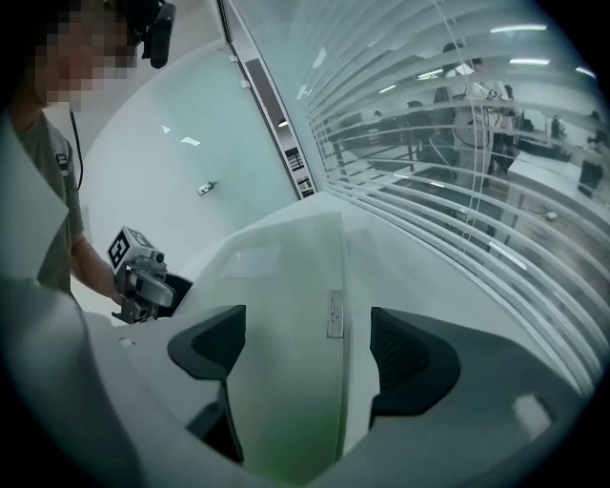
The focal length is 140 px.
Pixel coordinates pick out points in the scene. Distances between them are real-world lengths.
the spot at pixel (226, 339)–the spot at pixel (349, 230) distance: 25.4 cm
measured distance the spot at pixel (302, 205) to the spot at pixel (268, 209): 107.6 cm
distance between the spot at pixel (374, 343) and the spot at pixel (385, 227): 21.8 cm
lens-to-spot at pixel (374, 343) distance: 6.6 cm
camera range to the spot at pixel (385, 227): 24.1 cm
greater camera distance (the spot at pixel (226, 339), the spot at pixel (421, 157)): The spot at pixel (421, 157)
